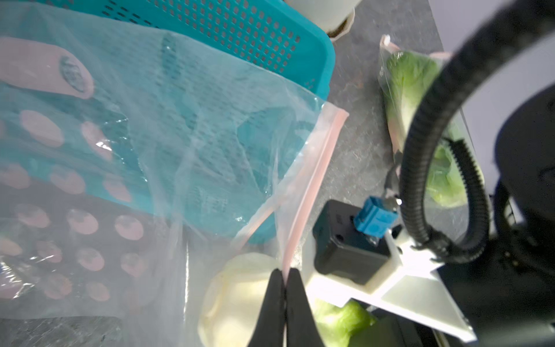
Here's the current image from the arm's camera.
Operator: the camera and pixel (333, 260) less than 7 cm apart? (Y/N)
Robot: N.
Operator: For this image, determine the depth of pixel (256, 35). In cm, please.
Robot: Roughly 27.9 cm.
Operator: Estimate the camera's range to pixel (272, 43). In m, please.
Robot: 0.280 m, roughly.
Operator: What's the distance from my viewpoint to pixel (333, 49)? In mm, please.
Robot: Estimated at 262 mm.
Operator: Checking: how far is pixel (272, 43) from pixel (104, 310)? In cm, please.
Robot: approx 39.6 cm
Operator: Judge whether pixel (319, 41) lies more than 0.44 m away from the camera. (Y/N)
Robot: N.
